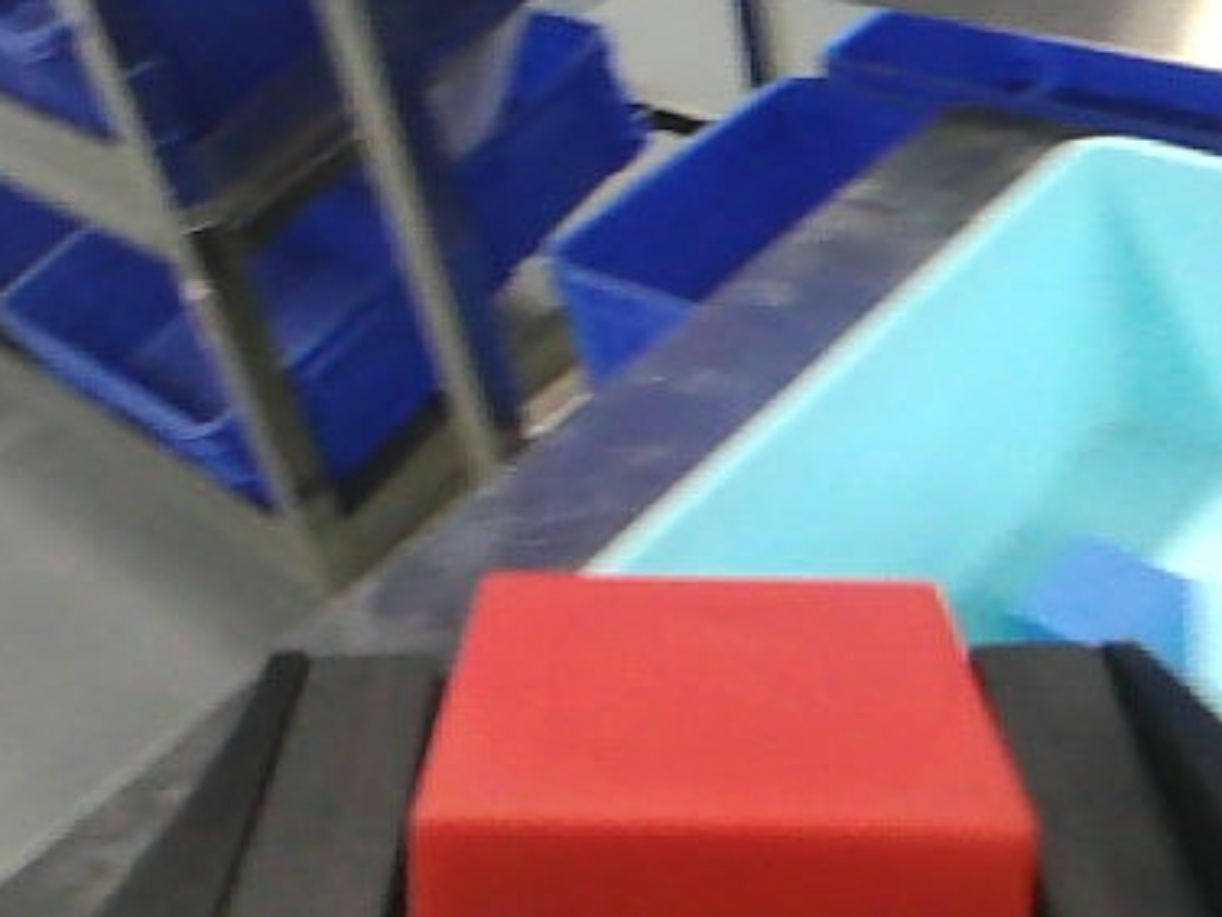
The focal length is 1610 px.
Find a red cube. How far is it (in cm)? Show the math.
Pixel: (719, 817)
Endpoints: (407, 863), (1038, 863)
Span in pixels = 1038 − 407 = 631 px
Physical span ≈ 3.3 cm
Distance from the camera = focal length × physical span / span in pixels = 1610 × 3.3 / 631 = 8.4 cm
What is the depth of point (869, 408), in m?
0.408
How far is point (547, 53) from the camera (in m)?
1.691
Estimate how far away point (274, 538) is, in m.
1.406
